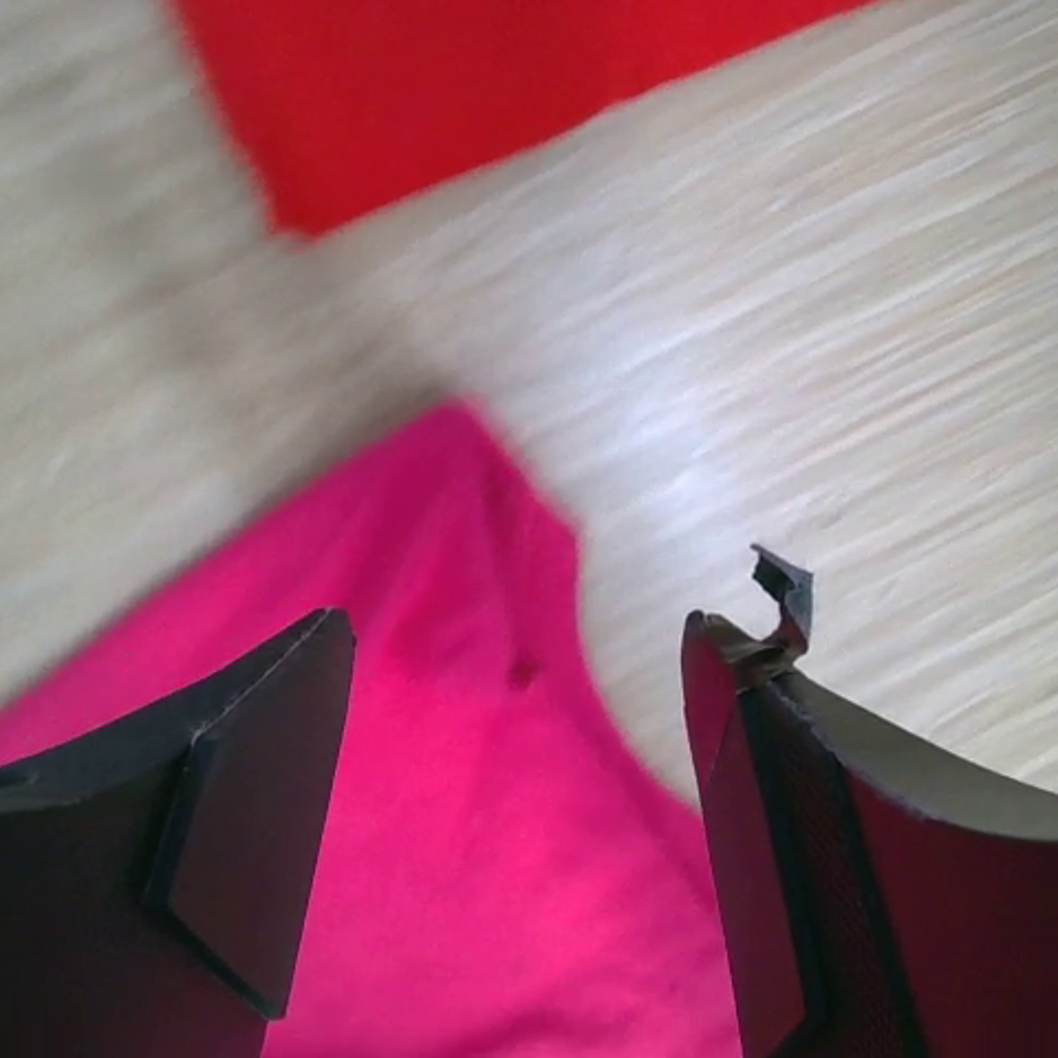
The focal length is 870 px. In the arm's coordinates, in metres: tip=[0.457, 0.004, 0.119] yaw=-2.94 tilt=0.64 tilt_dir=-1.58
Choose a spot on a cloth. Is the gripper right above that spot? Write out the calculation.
Cloth: at (512, 904)
Spot straight below the gripper: (463, 503)
Offset right in the image ~ 0.015 m
Offset up in the image ~ -0.139 m
Image right, in the arm's axes = (cos(yaw), sin(yaw)) = (cos(-2.94), sin(-2.94)) = (-0.980, -0.200)
Image up, in the arm's axes = (-sin(yaw), cos(yaw)) = (0.200, -0.980)
Move = offset right * image right + offset up * image up = 0.015 * (-0.980, -0.200) + (-0.139) * (0.200, -0.980) = (-0.043, 0.133) m
Target = tip + move = (0.457, 0.004) + (-0.043, 0.133) = (0.414, 0.137) m
Distance to move = sqrt((-0.043)**2 + 0.133**2) = 0.140 m
Lined up (within 0.02 m)? 0.140 >= 0.02, so no
